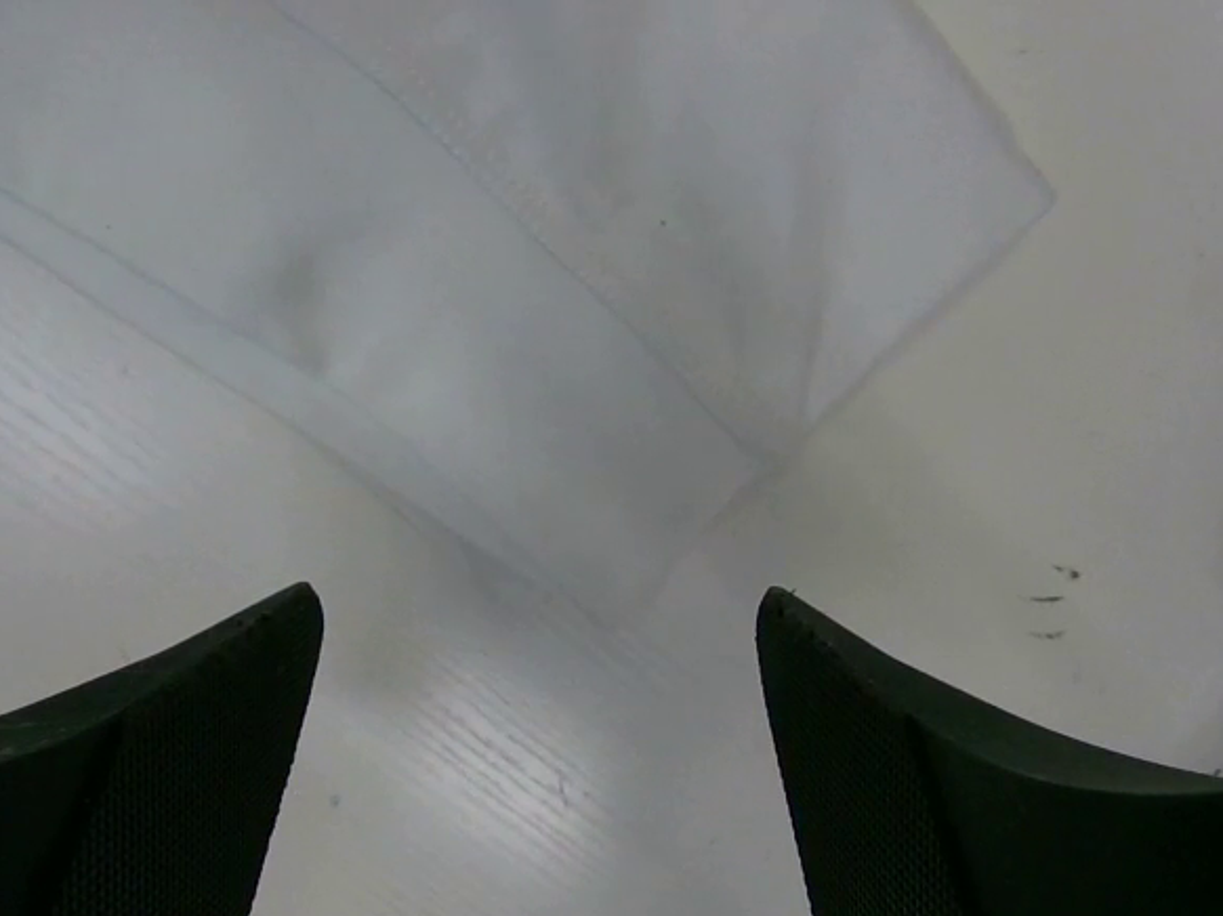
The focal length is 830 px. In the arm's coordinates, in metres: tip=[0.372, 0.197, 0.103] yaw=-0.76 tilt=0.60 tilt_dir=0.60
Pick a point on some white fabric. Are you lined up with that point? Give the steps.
White fabric: pixel (553, 257)
Going straight down, the gripper lands at: (507, 481)
Error right in the picture ≈ 0.013 m
Error up in the picture ≈ 0.061 m
Picture right, in the arm's axes = (cos(yaw), sin(yaw)) = (cos(-0.76), sin(-0.76)) = (0.725, -0.689)
Picture up, in the arm's axes = (-sin(yaw), cos(yaw)) = (0.689, 0.725)
Move = error right × picture right + error up × picture up = 0.013 × (0.725, -0.689) + 0.061 × (0.689, 0.725) = (0.051, 0.035) m
New position = tip + move = (0.372, 0.197) + (0.051, 0.035) = (0.423, 0.232) m
Length of the move = √(0.051² + 0.035²) = 0.062 m
Lined up (within 0.02 m)? 0.062 ≥ 0.02, so no
